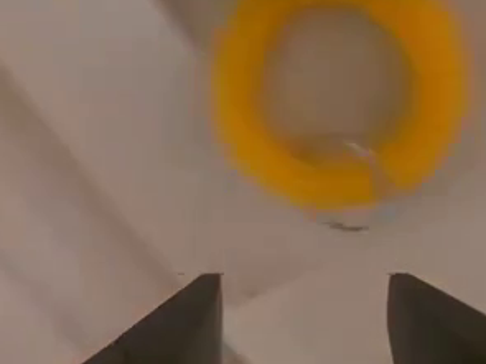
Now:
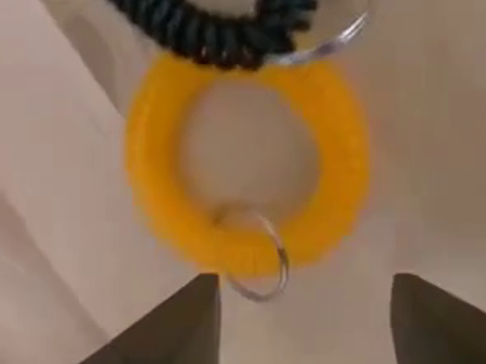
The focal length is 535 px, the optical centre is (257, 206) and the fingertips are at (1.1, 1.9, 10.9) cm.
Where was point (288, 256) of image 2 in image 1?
[384, 179]
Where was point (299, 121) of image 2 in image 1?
[393, 43]
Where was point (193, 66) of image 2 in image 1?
out of view
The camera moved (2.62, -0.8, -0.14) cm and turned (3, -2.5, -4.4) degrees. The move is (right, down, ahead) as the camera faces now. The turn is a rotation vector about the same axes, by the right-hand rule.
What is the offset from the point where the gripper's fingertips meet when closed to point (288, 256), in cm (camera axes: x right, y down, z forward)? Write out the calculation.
In image 1: (384, 179)
Lens distortion: small
Corrected for the turn = (384, 179) rotated by (-3, 2.5, 4.4) degrees = (409, 218)
Shift in x = 409 − 288 = 121 px
Pixels from centre = 409 − 257 = 152 px
Depth = (focal length × move right − pixels from centre × move ahead) ÷ shift = (535 × 2.62 − 152 × (-0.14)) ÷ 121 = (1401.7 − (-21.28)) ÷ 121 = 1422.98 ÷ 121 = 11.8 cm
Right of the camera = (x − centre x) × depth ÷ focal length = (288 − 257) × 11.8 ÷ 535 = 0.7 cm
Down from the camera = (y − centre y) × depth ÷ focal length = (256 − 206) × 11.8 ÷ 535 = 1.1 cm
Offset = (right, down, depth) − fingertips = (0.7, 1.1, 11.8) − (1.1, 1.9, 10.9) = (-0.4, -0.8, 0.9) cm
Between the fingers? maybe
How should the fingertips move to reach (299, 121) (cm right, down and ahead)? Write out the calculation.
In image 1: (393, 43)
Lens distortion: small
Corrected for the turn = (393, 43) rotated by (-3, 2.5, 4.4) degrees = (427, 83)
Shift in x = 427 − 299 = 128 px
Pixels from centre = 427 − 257 = 170 px
Depth = (focal length × move right − pixels from centre × move ahead) ÷ shift = (535 × 2.62 − 170 × (-0.14)) ÷ 128 = (1401.7 − (-23.8)) ÷ 128 = 1425.5 ÷ 128 = 11.1 cm
Right of the camera = (x − centre x) × depth ÷ focal length = (299 − 257) × 11.1 ÷ 535 = 0.9 cm
Down from the camera = (y − centre y) × depth ÷ focal length = (121 − 206) × 11.1 ÷ 535 = -1.8 cm
Offset = (right, down, depth) − fingertips = (0.9, -1.8, 11.1) − (1.1, 1.9, 10.9) = (-0.2, -3.7, 0.2) cm
Between the fingers? no
